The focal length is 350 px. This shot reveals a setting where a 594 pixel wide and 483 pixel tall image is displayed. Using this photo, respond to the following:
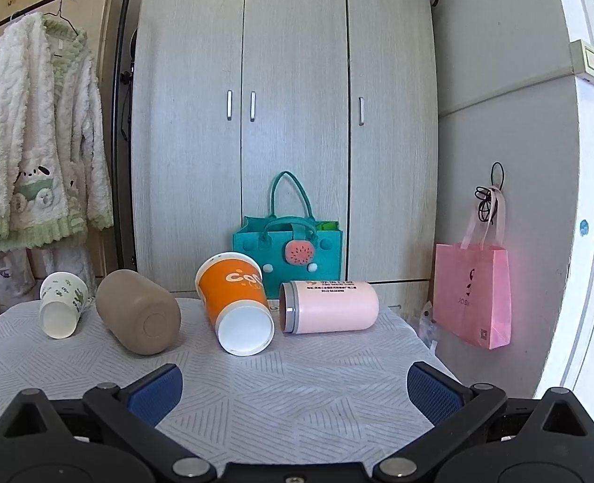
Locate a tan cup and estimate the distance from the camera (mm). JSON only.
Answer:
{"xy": [139, 318], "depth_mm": 315}

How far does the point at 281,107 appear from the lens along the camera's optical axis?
1068 millimetres

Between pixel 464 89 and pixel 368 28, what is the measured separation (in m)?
0.392

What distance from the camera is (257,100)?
104.9cm

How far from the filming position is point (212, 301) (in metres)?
0.376

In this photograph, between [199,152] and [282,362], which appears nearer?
[282,362]

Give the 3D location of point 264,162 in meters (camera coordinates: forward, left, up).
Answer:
(1.088, 0.102, 0.253)

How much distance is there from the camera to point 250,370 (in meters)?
0.316

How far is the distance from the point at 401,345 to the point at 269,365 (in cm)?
15.8

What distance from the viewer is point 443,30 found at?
1079 mm

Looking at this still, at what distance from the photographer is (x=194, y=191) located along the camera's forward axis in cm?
106.3

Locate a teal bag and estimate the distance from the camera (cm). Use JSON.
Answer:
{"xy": [287, 251], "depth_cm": 92.1}

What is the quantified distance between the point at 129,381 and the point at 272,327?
6.14 inches

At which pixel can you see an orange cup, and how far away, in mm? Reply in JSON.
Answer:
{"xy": [238, 303], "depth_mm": 341}

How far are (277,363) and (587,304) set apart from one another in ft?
2.500

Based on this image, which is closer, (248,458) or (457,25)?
(248,458)

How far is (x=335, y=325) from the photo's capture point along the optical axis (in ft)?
1.296

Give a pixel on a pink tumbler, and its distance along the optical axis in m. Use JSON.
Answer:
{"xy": [329, 306], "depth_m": 0.389}

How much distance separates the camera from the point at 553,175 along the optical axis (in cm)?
64.9

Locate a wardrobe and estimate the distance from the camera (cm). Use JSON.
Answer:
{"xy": [289, 124], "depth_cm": 108.2}

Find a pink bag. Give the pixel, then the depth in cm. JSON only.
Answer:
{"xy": [475, 293], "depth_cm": 87.0}

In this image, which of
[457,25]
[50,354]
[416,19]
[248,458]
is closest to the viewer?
[248,458]

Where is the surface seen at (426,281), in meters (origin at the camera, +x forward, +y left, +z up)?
(1.277, -0.499, -0.146)
